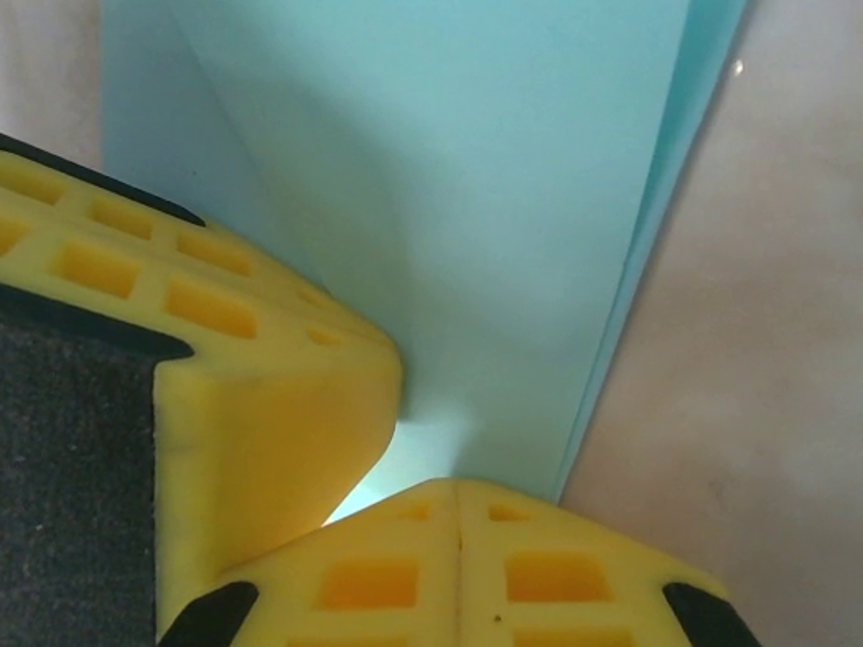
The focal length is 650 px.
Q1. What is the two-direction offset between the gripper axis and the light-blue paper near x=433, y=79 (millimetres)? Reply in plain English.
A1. 4 millimetres to the left and 59 millimetres up.

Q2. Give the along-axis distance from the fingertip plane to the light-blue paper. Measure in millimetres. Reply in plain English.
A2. About 9 millimetres, forward only.

